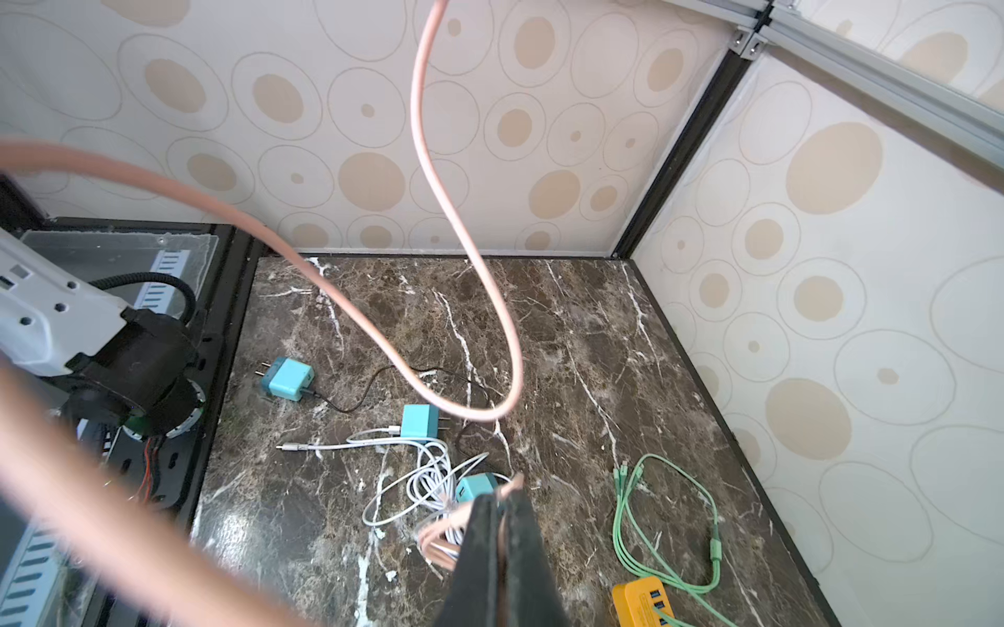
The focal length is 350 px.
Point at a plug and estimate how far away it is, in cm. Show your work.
Pixel: (287, 377)
Edges: (265, 371), (308, 385)
Size in pixels = sqrt((308 - 265)^2 + (385 - 371)^2) = 45 px
Actual size: about 5.3 cm
Distance from the camera = focal length * actual size / size in pixels = 350 * 5.3 / 45 = 41.2 cm
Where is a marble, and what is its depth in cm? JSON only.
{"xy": [612, 403], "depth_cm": 54.9}
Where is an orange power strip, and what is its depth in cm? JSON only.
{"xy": [639, 595], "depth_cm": 37.8}
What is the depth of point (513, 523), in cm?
7.8
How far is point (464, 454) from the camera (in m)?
0.453
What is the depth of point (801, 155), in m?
0.490
